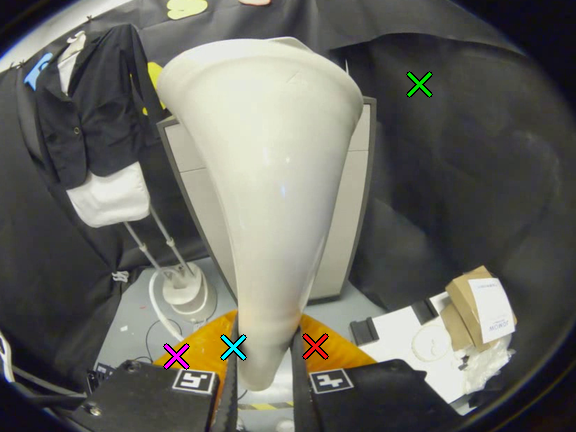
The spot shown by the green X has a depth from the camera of 23.2 cm.
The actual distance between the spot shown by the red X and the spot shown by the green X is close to 37.9 cm.
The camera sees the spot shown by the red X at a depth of 8.9 cm.
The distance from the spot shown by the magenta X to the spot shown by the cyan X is 2.9 cm.
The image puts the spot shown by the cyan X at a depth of 8.7 cm.
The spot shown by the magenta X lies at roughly 7.0 cm from the camera.
